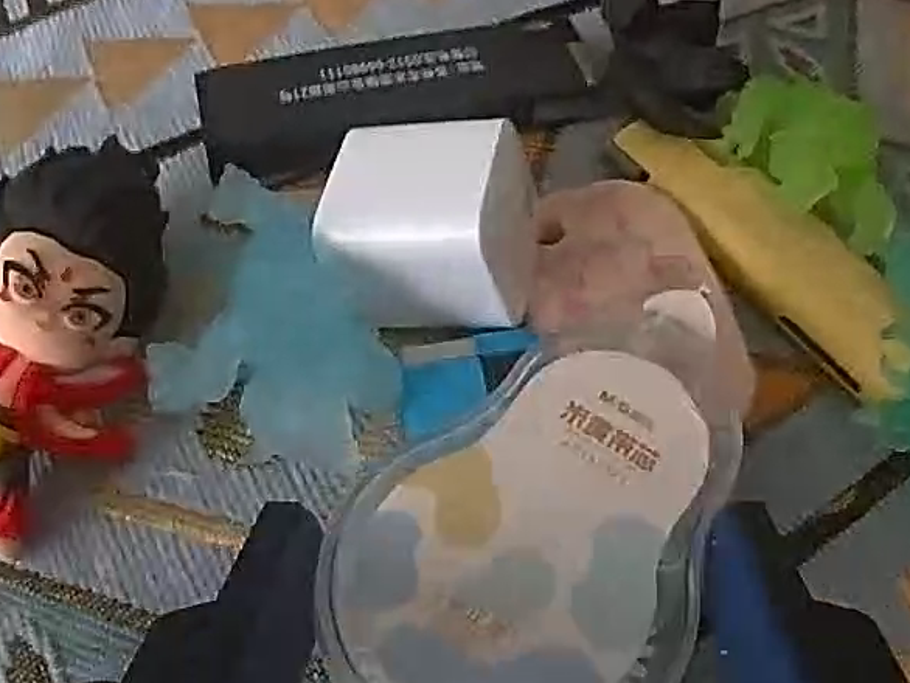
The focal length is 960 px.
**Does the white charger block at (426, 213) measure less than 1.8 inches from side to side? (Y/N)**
Y

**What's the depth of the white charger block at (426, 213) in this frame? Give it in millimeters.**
139

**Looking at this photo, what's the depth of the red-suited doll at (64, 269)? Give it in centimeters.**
13.1

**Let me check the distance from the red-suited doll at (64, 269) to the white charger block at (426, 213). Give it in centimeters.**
5.5

